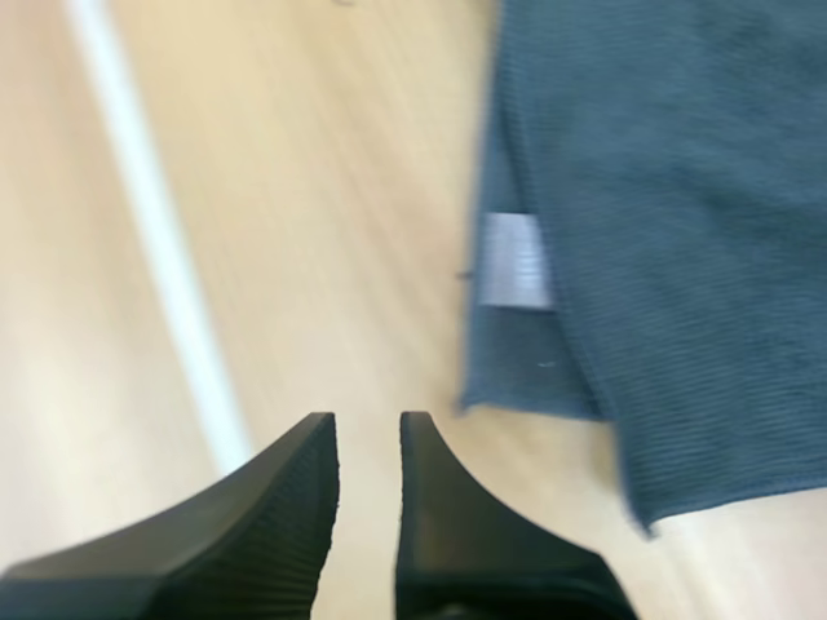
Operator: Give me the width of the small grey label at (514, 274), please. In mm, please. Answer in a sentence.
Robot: The small grey label at (514, 274) is roughly 20 mm across.
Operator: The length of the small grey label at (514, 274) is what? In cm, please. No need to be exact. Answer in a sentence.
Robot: A ruler laid along the small grey label at (514, 274) would read about 3 cm.
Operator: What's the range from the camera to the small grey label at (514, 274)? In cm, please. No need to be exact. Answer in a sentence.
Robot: Along the camera's viewing axis, the small grey label at (514, 274) is 17 cm out.
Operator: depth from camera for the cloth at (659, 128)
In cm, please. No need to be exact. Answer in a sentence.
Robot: From where the picture was taken, the cloth at (659, 128) is about 17 cm away.
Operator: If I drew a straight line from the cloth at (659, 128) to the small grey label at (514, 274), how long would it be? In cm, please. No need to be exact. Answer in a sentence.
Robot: The direct distance between the cloth at (659, 128) and the small grey label at (514, 274) works out to 7 cm.
